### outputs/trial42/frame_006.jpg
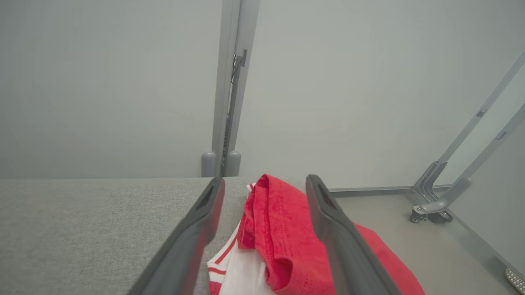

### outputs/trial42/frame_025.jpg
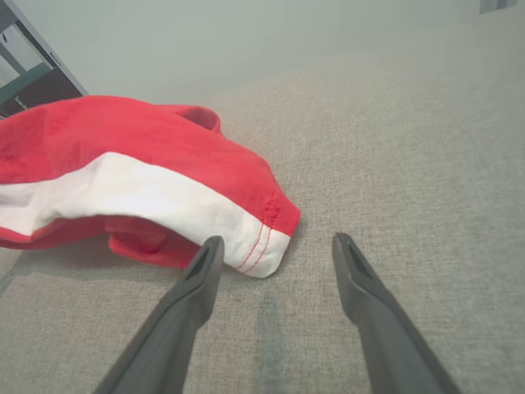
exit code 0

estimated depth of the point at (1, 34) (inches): 48.5
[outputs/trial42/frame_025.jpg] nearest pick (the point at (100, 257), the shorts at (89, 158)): shorts at (89, 158)
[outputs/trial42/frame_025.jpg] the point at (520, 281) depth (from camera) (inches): 3.4
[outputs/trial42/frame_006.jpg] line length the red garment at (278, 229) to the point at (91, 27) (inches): 18.5
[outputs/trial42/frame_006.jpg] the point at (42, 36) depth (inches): 13.1
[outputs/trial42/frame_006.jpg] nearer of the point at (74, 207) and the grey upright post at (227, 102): point at (74, 207)
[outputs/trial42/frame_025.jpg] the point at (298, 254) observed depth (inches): 5.1
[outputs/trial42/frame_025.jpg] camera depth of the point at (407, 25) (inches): 20.7
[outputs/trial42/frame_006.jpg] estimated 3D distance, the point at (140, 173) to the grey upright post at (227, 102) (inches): 12.0
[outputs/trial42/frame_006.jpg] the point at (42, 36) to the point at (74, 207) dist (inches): 14.8
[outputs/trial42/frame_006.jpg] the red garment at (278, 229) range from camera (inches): 6.6
